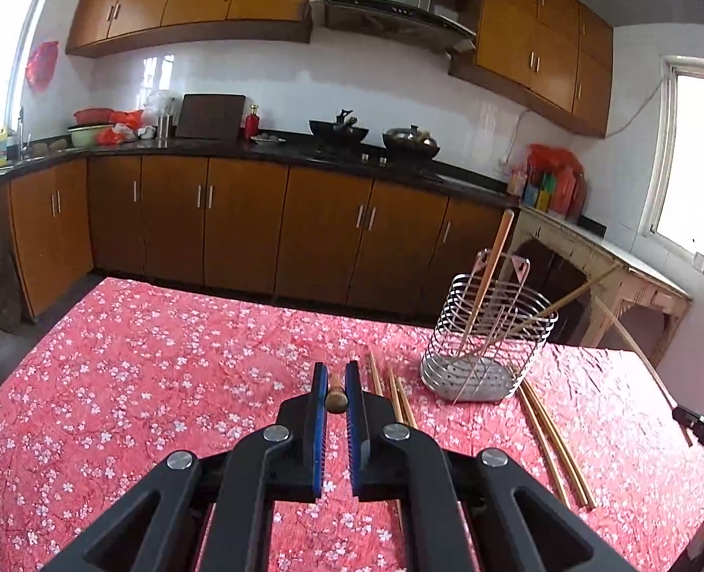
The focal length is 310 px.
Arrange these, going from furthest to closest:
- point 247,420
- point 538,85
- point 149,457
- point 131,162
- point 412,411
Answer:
1. point 538,85
2. point 131,162
3. point 412,411
4. point 247,420
5. point 149,457

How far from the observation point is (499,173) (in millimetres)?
1884

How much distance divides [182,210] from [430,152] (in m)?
1.267

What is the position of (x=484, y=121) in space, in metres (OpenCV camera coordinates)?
(0.876, -1.075, 1.722)

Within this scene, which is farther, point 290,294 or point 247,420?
point 290,294

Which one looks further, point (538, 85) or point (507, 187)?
point (507, 187)

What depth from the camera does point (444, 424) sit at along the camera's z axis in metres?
0.307

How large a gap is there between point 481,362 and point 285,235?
117.4cm

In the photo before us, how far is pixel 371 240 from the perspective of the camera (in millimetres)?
1463

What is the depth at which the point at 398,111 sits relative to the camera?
1.680 metres

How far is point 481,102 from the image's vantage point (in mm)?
1663

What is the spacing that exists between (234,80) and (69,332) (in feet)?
6.006

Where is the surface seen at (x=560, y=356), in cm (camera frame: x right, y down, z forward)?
(39.6, 12.9, 48.7)

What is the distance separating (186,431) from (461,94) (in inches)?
83.77

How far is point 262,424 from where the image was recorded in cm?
26.3

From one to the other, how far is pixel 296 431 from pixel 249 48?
2.085m

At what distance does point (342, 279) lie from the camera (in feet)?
5.081

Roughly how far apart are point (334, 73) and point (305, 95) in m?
0.224

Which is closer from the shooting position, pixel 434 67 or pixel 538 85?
pixel 538 85

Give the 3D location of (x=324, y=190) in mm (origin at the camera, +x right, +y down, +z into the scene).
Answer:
(-119, -422, 1333)

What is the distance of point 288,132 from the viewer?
168.7 centimetres

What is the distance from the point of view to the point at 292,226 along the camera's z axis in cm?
139.9

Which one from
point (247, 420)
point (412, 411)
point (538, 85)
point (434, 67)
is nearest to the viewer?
point (247, 420)
